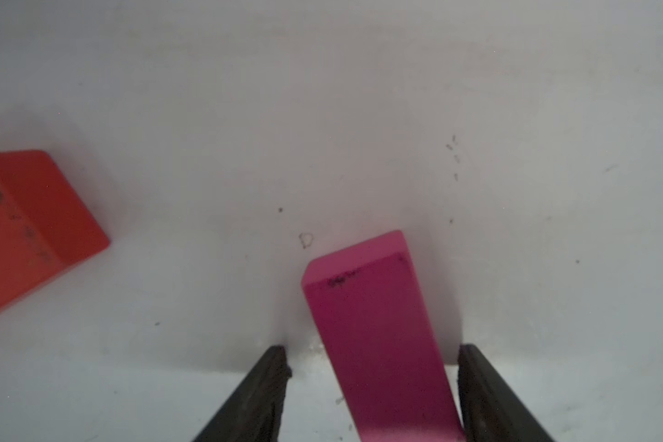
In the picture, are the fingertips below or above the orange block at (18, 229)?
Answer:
below
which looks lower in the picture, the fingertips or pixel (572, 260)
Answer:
the fingertips
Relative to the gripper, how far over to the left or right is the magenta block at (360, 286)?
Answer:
3 millimetres left
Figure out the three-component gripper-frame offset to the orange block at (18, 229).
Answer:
83 millimetres left / 48 millimetres up / 2 millimetres back
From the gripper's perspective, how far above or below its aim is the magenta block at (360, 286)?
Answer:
33 millimetres up
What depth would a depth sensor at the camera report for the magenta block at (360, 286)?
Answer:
about 77 millimetres
